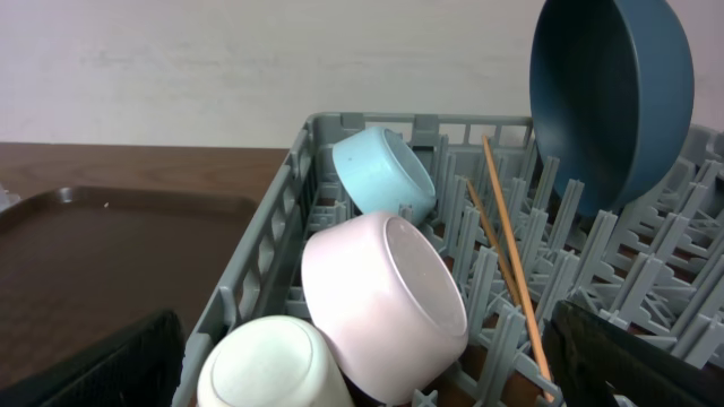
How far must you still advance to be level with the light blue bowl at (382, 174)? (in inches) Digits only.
9.1
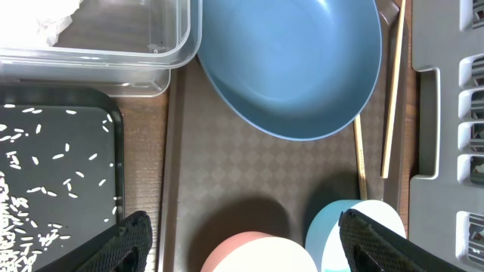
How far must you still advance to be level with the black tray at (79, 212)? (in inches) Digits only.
3.2
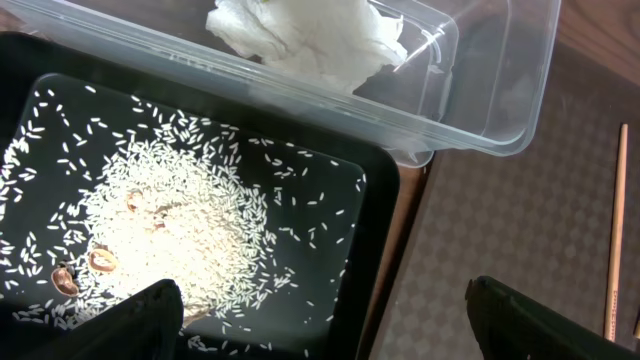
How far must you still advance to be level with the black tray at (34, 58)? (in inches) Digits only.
5.8
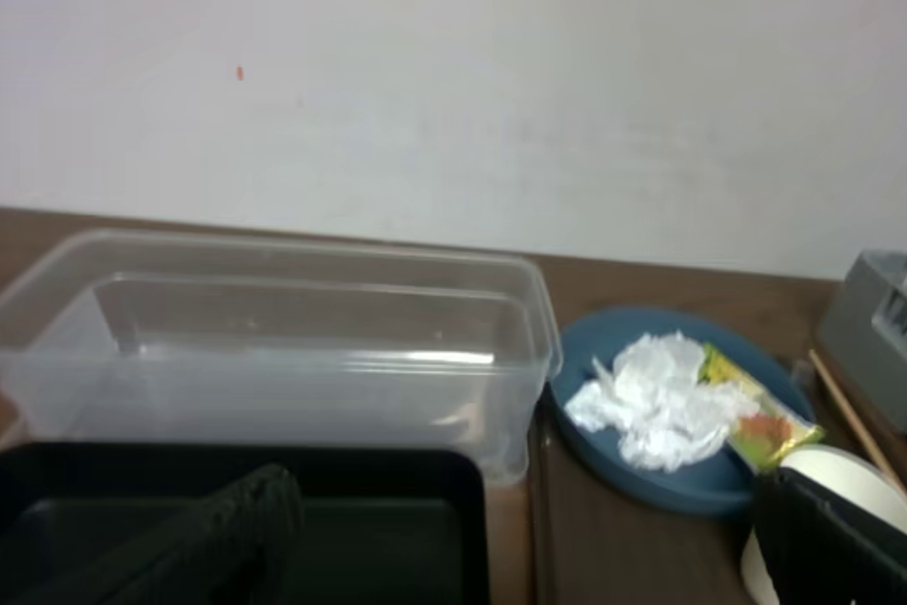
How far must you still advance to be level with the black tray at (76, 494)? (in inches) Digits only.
6.4
